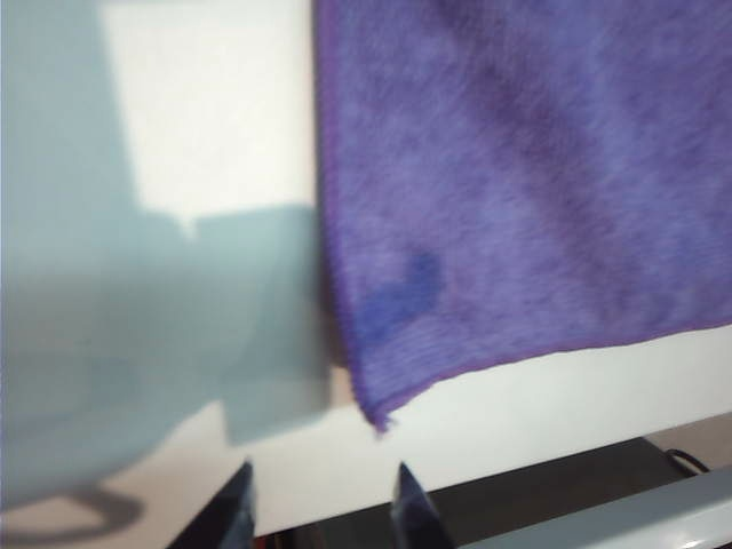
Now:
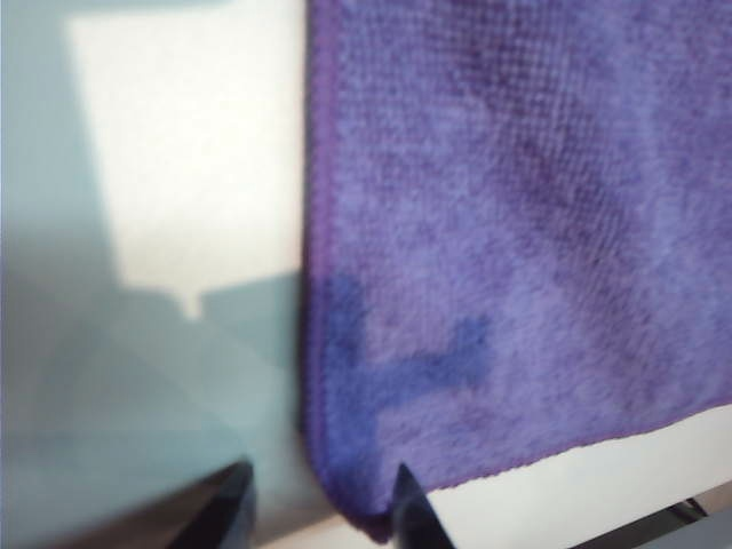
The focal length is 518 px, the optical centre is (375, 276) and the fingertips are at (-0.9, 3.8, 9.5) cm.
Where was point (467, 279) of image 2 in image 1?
[448, 182]
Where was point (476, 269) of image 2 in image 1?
[456, 175]
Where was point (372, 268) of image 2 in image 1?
[369, 167]
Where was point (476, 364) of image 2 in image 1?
[460, 258]
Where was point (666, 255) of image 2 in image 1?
[620, 171]
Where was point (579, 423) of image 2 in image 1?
[559, 329]
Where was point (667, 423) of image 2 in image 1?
[643, 339]
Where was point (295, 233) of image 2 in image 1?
[308, 140]
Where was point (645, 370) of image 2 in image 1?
[614, 278]
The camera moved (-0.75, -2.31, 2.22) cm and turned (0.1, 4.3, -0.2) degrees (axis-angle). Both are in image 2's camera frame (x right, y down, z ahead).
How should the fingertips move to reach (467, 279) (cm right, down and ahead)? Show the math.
In image 1: (448, 182)
Lens distortion: small
With the camera's turn undone = (448, 182) rotated by (-0.1, -4.3, 0.2) degrees = (409, 184)
Shift in y = 184 - 279 = -95 px
Pixels from centre = 184 - 276 = -92 px
Depth = (focal length · move down - pixels from centre · move ahead) / shift = (518 · (-2.31) - (-92) · 2.22) / (-95) = (-1196.58 - (-204.24)) / (-95) = -992.34 / (-95) = 10.4 cm
Right of the camera = (x - centre x) · depth / focal length = (467 - 375) · 10.4 / 518 = 1.8 cm
Down from the camera = (y - centre y) · depth / focal length = (279 - 276) · 10.4 / 518 = 0.1 cm
Offset = (right, down, depth) - fingertips = (1.8, 0.1, 10.4) - (-0.9, 3.8, 9.5) = (2.7, -3.7, 0.9) cm
Between the fingers? no
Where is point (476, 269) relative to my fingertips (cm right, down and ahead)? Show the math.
In image 1: (456, 175)
Lens distortion: small
With the camera's turn undone = (456, 175) rotated by (-0.1, -4.3, 0.2) degrees = (417, 177)
Shift in y = 177 - 269 = -92 px
Pixels from centre = 177 - 276 = -99 px
Depth = (focal length · move down - pixels from centre · move ahead) / shift = (518 · (-2.31) - (-99) · 2.22) / (-92) = (-1196.58 - (-219.78)) / (-92) = -976.8 / (-92) = 10.6 cm
Right of the camera = (x - centre x) · depth / focal length = (476 - 375) · 10.6 / 518 = 2.1 cm
Down from the camera = (y - centre y) · depth / focal length = (269 - 276) · 10.6 / 518 = -0.1 cm
Offset = (right, down, depth) - fingertips = (2.1, -0.1, 10.6) - (-0.9, 3.8, 9.5) = (3.0, -3.9, 1.1) cm
Between the fingers? no
